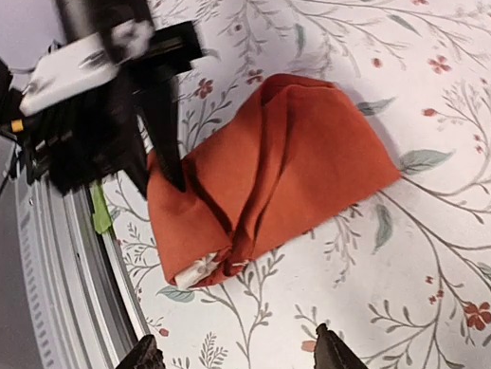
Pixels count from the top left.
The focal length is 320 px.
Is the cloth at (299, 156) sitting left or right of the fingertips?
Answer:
right
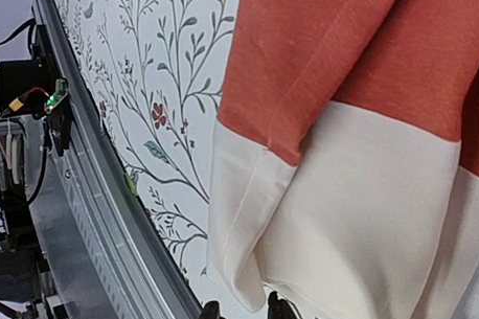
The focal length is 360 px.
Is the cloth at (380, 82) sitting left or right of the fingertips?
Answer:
right
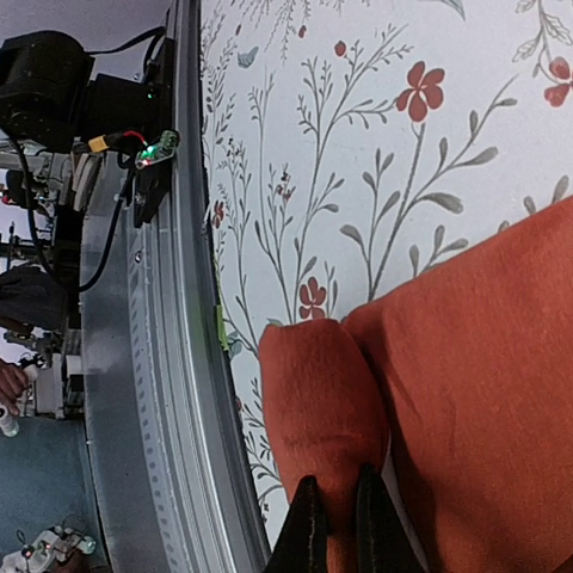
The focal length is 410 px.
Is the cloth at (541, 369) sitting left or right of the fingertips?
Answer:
right
